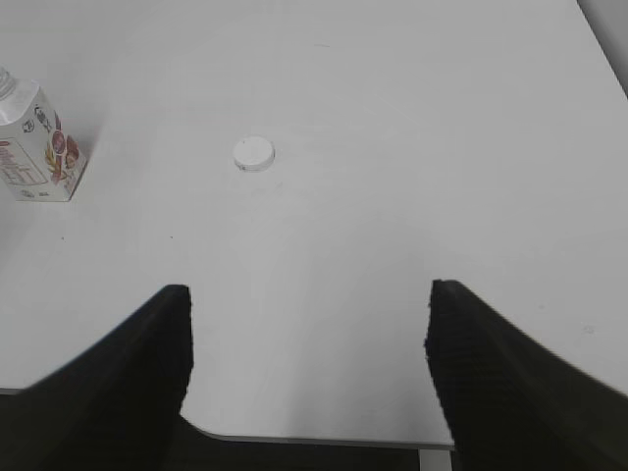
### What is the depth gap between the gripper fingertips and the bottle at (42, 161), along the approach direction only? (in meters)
Ignoring sideways offset, the bottle at (42, 161) is ahead of the fingertips along the tool axis by 0.274 meters.

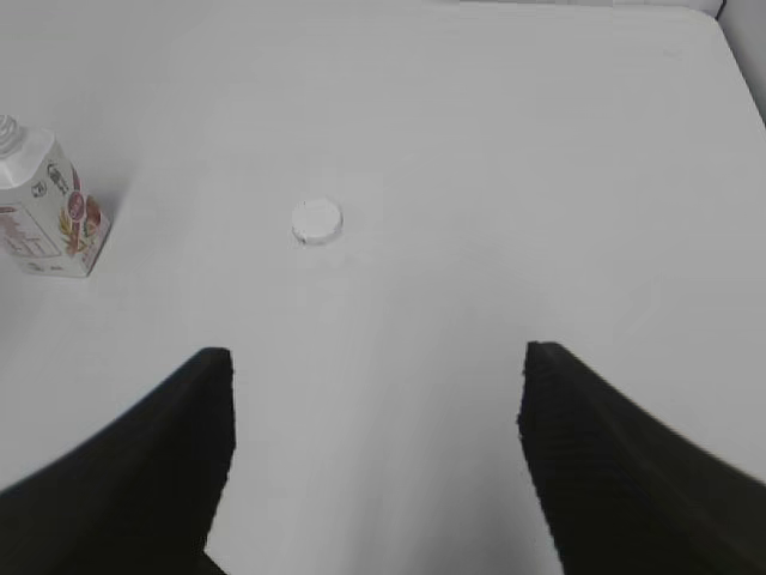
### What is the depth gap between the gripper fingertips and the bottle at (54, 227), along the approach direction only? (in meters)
Ignoring sideways offset, the bottle at (54, 227) is ahead of the fingertips along the tool axis by 0.258 meters.

